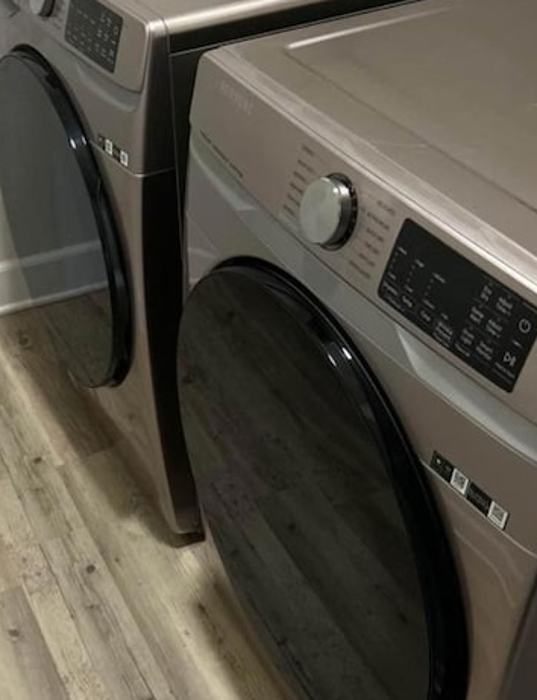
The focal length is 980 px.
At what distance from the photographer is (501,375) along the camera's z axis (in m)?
0.67

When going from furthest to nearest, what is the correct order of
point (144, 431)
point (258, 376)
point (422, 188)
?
1. point (144, 431)
2. point (258, 376)
3. point (422, 188)

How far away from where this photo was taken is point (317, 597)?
102cm

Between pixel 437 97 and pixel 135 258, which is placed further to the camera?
pixel 135 258

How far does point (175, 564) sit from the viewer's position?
4.95ft

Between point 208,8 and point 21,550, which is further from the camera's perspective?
point 21,550

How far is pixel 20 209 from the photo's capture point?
1.59 m

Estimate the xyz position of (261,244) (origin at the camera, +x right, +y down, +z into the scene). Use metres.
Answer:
(-0.01, -0.10, 0.90)

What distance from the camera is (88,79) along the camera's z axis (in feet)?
3.86

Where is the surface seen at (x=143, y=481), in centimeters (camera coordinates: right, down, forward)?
(-20, 21, 159)

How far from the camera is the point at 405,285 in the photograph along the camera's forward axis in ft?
2.40

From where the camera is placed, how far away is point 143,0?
1092mm

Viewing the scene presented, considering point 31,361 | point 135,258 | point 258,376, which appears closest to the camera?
point 258,376

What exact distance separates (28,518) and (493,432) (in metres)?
1.06

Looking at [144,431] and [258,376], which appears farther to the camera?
[144,431]

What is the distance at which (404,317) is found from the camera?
0.74 meters

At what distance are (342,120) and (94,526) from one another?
3.09ft

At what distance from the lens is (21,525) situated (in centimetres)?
156

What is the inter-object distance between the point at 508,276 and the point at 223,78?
0.39 meters

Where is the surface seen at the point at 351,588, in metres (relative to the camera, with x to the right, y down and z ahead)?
(0.08, 0.23, 0.95)

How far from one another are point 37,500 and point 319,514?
2.57 ft

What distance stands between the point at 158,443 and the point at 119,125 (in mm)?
466

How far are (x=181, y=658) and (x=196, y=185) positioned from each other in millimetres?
714
